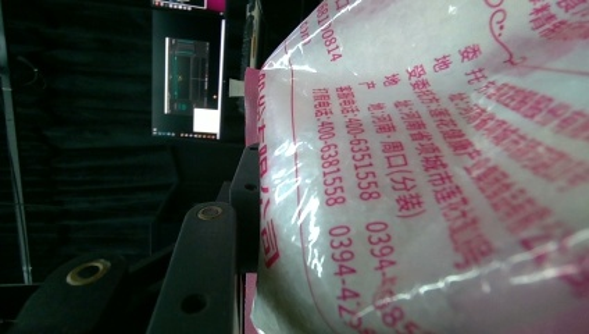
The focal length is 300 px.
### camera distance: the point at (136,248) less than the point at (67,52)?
no

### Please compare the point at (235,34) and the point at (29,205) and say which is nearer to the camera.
point at (235,34)

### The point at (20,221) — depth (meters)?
2.1

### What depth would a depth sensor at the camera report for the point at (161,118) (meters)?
1.8

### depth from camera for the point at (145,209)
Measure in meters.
2.2

